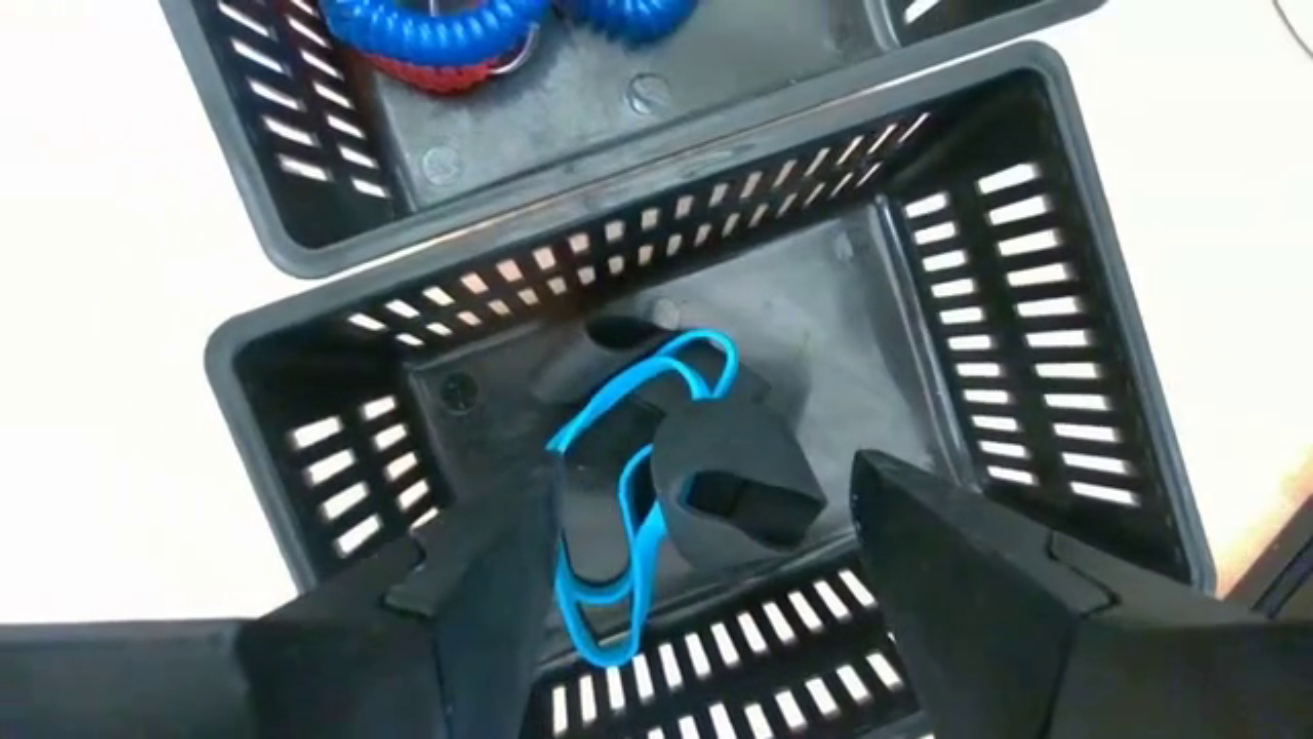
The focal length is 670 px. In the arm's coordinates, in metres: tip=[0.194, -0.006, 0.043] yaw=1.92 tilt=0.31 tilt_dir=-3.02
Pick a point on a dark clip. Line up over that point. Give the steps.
Dark clip: at (731, 483)
Going straight down, the gripper lands at: (693, 445)
Error right in the image ~ 0.009 m
Error up in the image ~ -0.008 m
Image right, in the arm's axes = (cos(yaw), sin(yaw)) = (cos(1.92), sin(1.92)) = (-0.342, 0.940)
Image up, in the arm's axes = (-sin(yaw), cos(yaw)) = (-0.940, -0.342)
Move = error right * image right + error up * image up = 0.009 * (-0.342, 0.940) + (-0.008) * (-0.940, -0.342) = (0.004, 0.011) m
Target = tip + move = (0.194, -0.006) + (0.004, 0.011) = (0.198, 0.005) m
Length of the move = sqrt(0.004**2 + 0.011**2) = 0.012 m
Already lined up (within 0.02 m)? 0.012 < 0.02, so yes
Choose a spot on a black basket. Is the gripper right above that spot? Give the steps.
Black basket: at (1067, 391)
Going straight down, the gripper lands at: (693, 445)
Error right in the image ~ 0.078 m
Error up in the image ~ 0.012 m
Image right, in the arm's axes = (cos(yaw), sin(yaw)) = (cos(1.92), sin(1.92)) = (-0.342, 0.940)
Image up, in the arm's axes = (-sin(yaw), cos(yaw)) = (-0.940, -0.342)
Move = error right * image right + error up * image up = 0.078 * (-0.342, 0.940) + 0.012 * (-0.940, -0.342) = (-0.038, 0.069) m
Target = tip + move = (0.194, -0.006) + (-0.038, 0.069) = (0.156, 0.063) m
Length of the move = sqrt((-0.038)**2 + 0.069**2) = 0.079 m
Lined up (within 0.02 m)? 0.079 >= 0.02, so no
